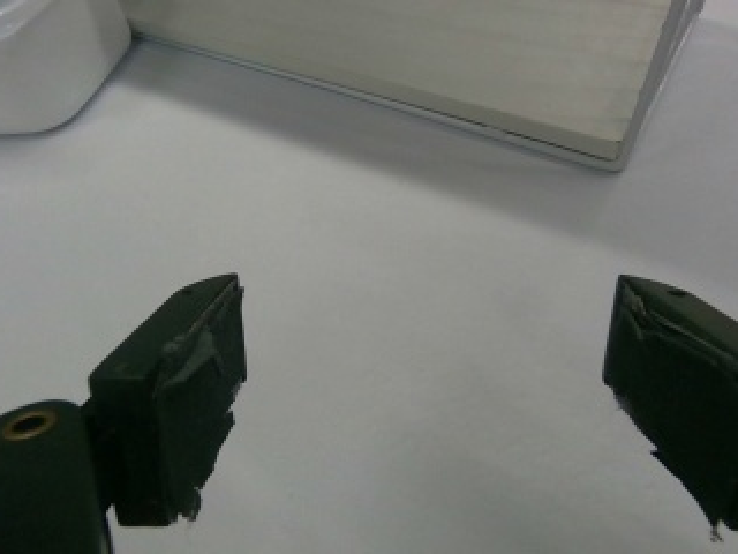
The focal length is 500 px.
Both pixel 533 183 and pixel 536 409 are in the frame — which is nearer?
pixel 536 409

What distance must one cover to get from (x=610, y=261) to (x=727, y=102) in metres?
0.123

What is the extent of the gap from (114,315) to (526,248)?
0.540ft

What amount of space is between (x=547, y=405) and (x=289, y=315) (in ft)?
0.316

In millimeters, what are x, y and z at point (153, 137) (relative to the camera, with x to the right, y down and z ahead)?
(-114, -74, 268)

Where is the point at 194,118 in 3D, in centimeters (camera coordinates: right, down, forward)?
(-9.5, -8.6, 27.5)

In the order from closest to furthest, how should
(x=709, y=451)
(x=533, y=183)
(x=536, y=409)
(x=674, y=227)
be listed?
(x=709, y=451) < (x=536, y=409) < (x=674, y=227) < (x=533, y=183)

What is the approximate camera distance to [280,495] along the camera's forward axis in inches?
5.94

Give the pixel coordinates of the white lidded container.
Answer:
(3, 72)

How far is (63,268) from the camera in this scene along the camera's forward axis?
0.216 metres

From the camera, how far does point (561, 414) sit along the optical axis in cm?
15.6

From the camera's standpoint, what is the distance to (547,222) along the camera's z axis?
0.667ft

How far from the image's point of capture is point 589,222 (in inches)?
7.91

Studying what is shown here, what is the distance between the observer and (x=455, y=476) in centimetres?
14.8

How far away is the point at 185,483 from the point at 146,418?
0.013 meters

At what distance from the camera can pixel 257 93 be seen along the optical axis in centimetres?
28.4

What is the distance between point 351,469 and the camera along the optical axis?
15.3 centimetres

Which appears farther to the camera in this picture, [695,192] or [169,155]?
[169,155]
